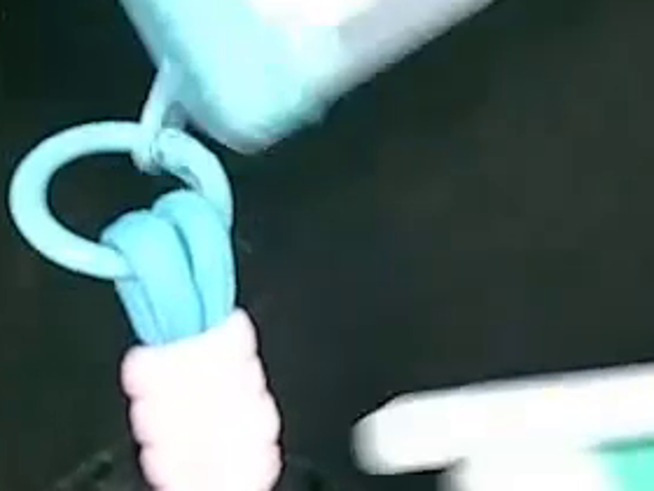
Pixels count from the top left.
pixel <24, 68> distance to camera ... 17.1 cm
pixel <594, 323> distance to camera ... 19.8 cm
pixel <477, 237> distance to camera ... 19.1 cm
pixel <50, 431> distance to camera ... 18.2 cm
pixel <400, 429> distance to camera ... 18.5 cm
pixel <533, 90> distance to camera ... 18.9 cm
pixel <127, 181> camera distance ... 17.5 cm
